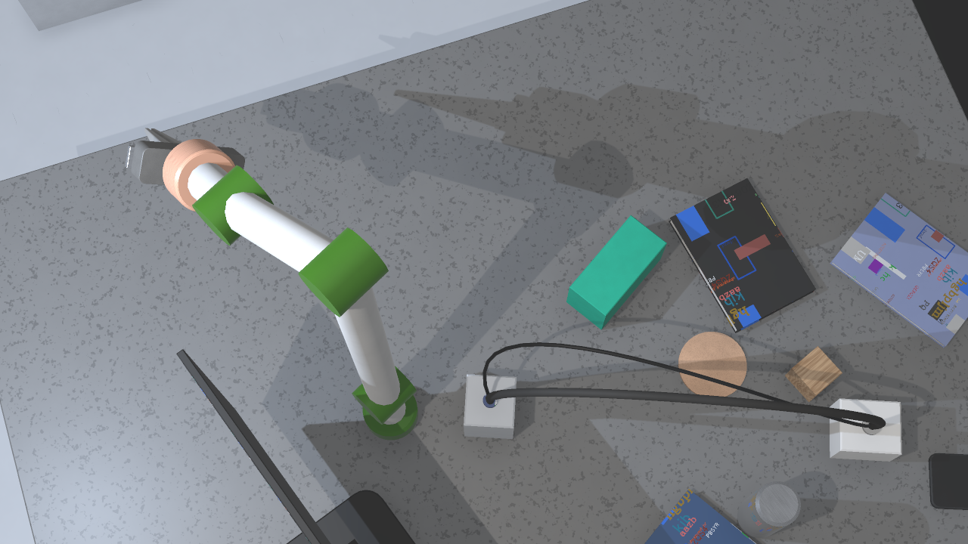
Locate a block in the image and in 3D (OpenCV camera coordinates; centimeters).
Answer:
(615, 272), at (16.6, 0.0, 183.9)

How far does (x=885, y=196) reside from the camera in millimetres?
1935

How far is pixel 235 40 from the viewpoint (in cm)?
303.8

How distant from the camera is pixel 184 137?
1969mm

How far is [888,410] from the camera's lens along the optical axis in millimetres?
1804

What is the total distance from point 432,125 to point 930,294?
0.692 meters

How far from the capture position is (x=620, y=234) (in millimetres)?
1853

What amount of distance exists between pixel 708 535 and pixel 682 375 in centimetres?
20.5

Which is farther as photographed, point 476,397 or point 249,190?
point 476,397

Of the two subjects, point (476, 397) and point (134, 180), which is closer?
point (476, 397)

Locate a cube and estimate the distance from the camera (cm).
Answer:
(813, 374), 183.2 cm

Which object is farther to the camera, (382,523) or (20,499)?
(20,499)

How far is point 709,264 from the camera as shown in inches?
74.91

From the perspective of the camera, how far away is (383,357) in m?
1.504

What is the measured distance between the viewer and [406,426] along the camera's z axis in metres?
1.824

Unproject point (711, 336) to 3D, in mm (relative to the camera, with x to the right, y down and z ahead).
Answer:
(293, 83, 1888)

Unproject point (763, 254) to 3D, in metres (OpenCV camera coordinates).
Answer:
(0.364, -0.023, 1.907)

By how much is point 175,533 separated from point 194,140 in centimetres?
59.3

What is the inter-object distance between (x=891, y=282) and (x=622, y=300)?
1.175 ft
